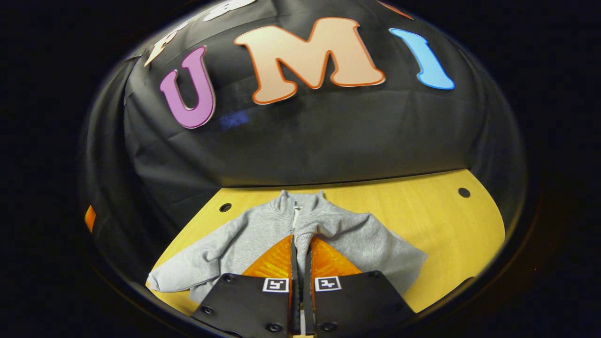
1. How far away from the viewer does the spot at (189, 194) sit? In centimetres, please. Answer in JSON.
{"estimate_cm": 60.9}
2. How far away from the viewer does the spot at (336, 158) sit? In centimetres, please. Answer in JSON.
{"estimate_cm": 44.3}
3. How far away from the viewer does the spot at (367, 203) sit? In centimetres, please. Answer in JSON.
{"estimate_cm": 40.1}
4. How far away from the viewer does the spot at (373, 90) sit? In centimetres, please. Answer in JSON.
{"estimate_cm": 31.3}
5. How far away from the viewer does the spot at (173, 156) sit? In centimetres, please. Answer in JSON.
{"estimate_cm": 47.4}
